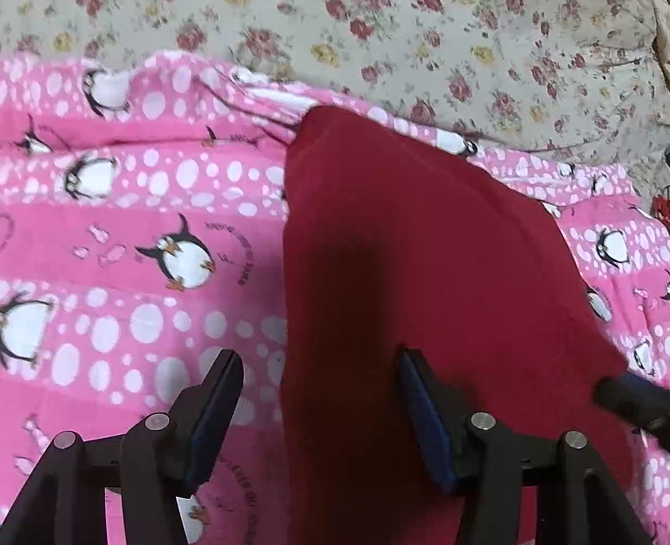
Which is closer to where the photo was taken from, the pink penguin-print blanket at pixel (67, 253) or the cream floral sheet at pixel (376, 3)? Format: JSON
=> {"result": "pink penguin-print blanket"}
Which is closer to where the photo was taken from, the dark red garment at pixel (420, 297) or the surface at (528, 168)? Format: JSON
=> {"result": "dark red garment at pixel (420, 297)"}
Which is closer to where the photo was taken from, the surface at (258, 447) or the surface at (425, 55)? Format: JSON
=> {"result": "surface at (258, 447)"}
Which is closer to where the photo was taken from, the surface at (73, 173) or the surface at (494, 33)? Format: JSON
=> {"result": "surface at (73, 173)"}
Which is closer to where the photo was taken from, the surface at (142, 425) or the surface at (395, 383)? Format: JSON
=> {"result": "surface at (142, 425)"}
Can you estimate how far the dark red garment at pixel (420, 297) is from the cream floral sheet at pixel (376, 3) in millimetres? Format: JSON
=> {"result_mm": 294}
